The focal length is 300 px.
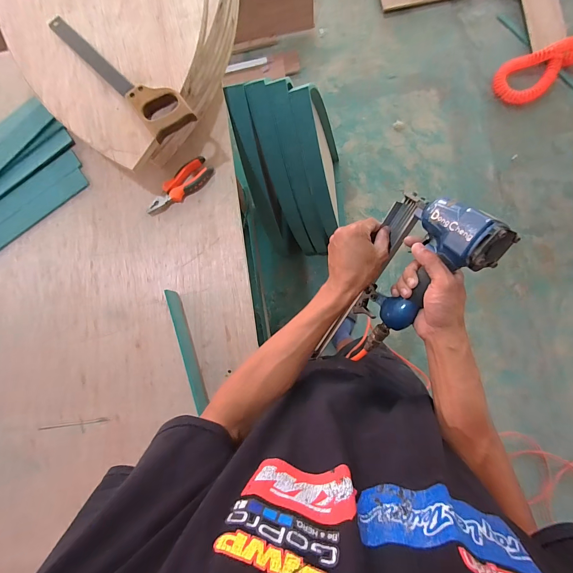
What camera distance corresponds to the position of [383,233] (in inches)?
17.85

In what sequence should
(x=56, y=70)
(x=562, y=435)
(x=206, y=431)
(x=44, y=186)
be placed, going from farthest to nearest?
(x=562, y=435) > (x=44, y=186) > (x=56, y=70) > (x=206, y=431)

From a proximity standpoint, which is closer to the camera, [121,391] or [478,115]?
[121,391]

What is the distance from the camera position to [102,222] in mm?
688

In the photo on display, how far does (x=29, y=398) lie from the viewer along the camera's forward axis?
25.88 inches

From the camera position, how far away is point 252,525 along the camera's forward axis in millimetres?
201

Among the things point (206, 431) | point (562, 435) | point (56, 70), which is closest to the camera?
point (206, 431)

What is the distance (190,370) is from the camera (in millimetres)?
612

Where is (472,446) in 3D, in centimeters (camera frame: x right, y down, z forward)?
(22.1, 19.0, 35.2)

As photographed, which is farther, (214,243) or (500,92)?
(500,92)

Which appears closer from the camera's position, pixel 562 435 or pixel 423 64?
pixel 562 435

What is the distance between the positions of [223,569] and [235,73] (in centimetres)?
174.1

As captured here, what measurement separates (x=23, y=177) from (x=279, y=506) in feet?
2.887

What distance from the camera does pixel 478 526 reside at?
0.223 meters

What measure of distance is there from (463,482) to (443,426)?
4.11 inches

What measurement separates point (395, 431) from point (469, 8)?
2197mm

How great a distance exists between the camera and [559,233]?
1.379 meters

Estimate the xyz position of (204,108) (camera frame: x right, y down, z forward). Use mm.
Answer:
(-194, -421, 700)

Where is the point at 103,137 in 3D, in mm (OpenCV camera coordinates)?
(-354, -288, 571)

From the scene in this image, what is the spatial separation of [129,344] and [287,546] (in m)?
0.582

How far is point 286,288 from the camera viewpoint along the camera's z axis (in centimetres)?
146.2

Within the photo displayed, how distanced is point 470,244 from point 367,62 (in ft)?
5.465

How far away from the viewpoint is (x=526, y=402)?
1.372 m
